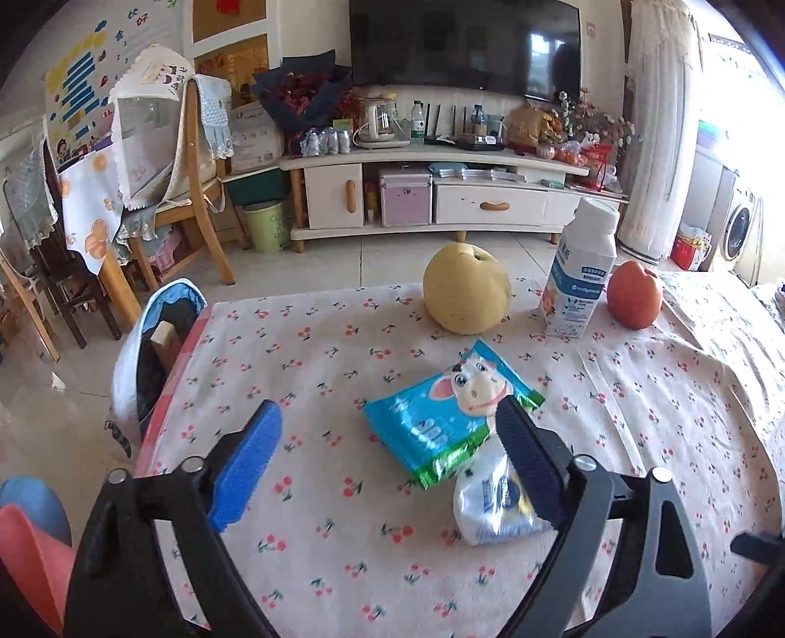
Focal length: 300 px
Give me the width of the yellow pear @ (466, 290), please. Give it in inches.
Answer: 3.2
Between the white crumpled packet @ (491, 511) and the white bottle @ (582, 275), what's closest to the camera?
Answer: white crumpled packet
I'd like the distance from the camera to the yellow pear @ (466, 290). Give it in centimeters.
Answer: 23.9
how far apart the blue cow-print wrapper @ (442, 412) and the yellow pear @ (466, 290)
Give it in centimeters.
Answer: 10.3
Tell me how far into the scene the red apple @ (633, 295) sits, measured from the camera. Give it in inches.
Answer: 9.9
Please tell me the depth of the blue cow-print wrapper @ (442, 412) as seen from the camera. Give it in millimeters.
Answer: 191
